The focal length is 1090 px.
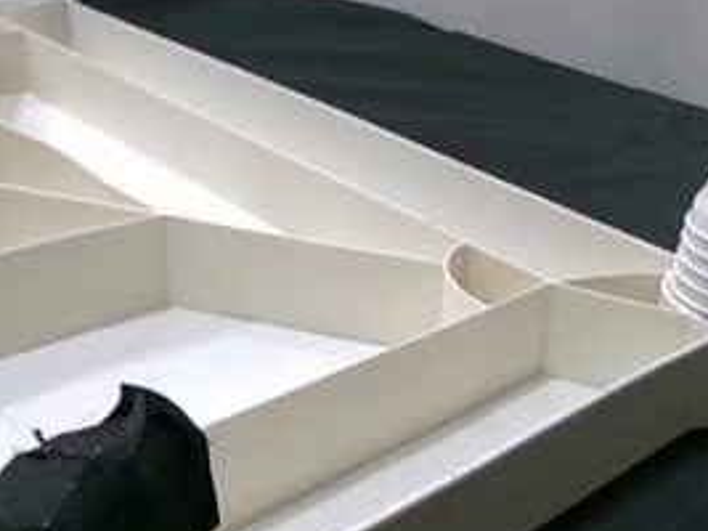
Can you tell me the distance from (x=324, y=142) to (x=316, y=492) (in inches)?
8.57

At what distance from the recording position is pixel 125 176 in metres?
0.478

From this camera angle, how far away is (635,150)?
0.576 m

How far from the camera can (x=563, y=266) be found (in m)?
0.374

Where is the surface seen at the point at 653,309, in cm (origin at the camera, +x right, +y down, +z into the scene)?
(8.9, 1.3, 31.4)

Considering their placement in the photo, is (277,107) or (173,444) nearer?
(173,444)

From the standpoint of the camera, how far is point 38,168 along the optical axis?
16.95 inches

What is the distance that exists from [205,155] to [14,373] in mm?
171

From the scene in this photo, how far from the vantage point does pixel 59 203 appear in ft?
1.214

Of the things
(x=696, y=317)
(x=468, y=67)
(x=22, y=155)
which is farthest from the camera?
(x=468, y=67)

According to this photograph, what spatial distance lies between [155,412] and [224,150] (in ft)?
1.223

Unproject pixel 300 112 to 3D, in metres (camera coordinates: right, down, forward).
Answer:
(-0.023, -0.067, 0.483)

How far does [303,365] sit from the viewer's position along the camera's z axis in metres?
0.332

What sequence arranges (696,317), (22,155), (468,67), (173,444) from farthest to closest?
(468,67) > (22,155) > (696,317) > (173,444)

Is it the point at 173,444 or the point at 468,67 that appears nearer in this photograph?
the point at 173,444

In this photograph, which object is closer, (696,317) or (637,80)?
(696,317)

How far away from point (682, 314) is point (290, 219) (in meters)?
0.172

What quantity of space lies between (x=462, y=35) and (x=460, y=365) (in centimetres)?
50.3

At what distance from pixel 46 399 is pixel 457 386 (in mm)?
115

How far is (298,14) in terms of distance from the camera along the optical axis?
0.782 m

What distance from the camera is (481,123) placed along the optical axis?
59.2cm

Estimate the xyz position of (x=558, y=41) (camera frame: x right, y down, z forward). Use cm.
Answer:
(14.0, -15.4, 73.9)

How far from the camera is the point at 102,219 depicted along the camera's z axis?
0.370 m
